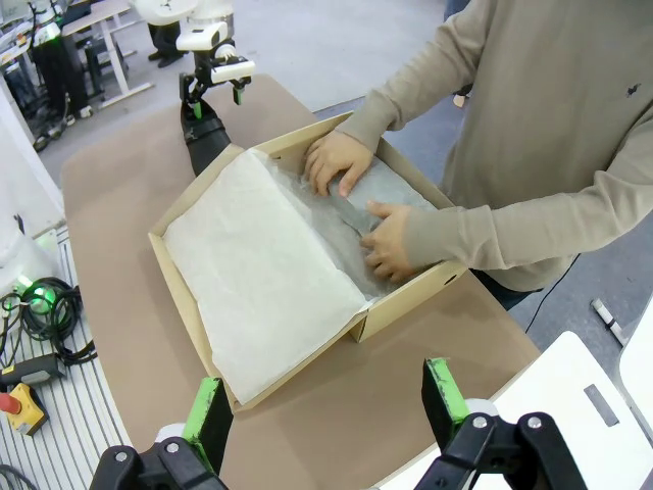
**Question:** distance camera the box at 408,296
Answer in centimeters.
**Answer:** 47.3 centimeters

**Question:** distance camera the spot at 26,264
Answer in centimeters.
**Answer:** 65.0 centimeters

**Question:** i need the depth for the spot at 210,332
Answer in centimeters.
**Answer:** 52.0 centimeters

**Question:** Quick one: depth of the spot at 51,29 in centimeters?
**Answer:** 157.1 centimeters

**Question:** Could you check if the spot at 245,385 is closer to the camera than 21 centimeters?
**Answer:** No

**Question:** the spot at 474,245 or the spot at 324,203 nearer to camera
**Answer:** The spot at 474,245

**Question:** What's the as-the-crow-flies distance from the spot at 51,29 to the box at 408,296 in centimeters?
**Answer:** 260.4 centimeters

